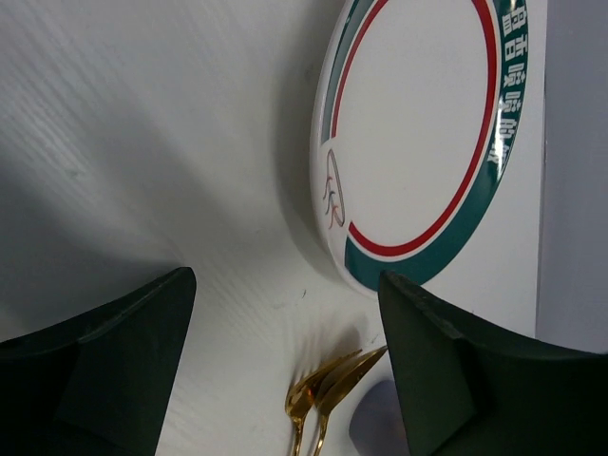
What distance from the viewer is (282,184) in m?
0.17

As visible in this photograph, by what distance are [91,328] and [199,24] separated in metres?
0.10

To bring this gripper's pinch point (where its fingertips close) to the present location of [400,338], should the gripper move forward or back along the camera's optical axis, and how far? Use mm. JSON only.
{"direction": "back", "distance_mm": 31}

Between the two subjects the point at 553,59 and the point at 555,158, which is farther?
the point at 555,158

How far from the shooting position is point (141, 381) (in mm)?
98

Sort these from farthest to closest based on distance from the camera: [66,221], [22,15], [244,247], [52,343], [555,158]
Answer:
[555,158], [244,247], [66,221], [22,15], [52,343]

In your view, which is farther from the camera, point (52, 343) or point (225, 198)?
point (225, 198)

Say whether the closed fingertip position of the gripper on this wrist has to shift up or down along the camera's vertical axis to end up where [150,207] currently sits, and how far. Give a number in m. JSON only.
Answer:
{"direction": "up", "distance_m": 0.027}

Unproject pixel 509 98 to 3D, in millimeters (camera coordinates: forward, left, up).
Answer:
(278, -158, 103)

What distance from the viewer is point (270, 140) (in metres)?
0.16

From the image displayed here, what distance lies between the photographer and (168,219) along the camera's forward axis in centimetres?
14.0

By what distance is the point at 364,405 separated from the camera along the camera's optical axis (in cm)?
28.7

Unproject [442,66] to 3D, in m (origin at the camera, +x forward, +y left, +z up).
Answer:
(0.229, -0.089, 0.104)

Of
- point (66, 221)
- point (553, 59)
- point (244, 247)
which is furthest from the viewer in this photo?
point (553, 59)

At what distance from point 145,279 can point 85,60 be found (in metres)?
0.08

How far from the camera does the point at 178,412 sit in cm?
17.0

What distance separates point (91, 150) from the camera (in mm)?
116

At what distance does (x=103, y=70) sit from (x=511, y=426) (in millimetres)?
135

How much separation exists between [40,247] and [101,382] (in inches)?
2.34

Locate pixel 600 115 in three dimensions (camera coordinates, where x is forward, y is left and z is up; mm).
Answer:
(367, -301, 119)

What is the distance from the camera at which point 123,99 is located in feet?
0.39

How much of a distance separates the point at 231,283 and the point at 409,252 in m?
0.13

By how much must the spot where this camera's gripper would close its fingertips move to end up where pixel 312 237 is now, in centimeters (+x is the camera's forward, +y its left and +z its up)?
(4.6, -1.2, 1.5)

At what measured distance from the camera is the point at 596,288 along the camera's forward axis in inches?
21.24

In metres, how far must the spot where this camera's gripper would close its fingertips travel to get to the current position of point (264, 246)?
0.03

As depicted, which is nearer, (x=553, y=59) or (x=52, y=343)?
(x=52, y=343)

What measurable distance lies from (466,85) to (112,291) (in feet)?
0.83
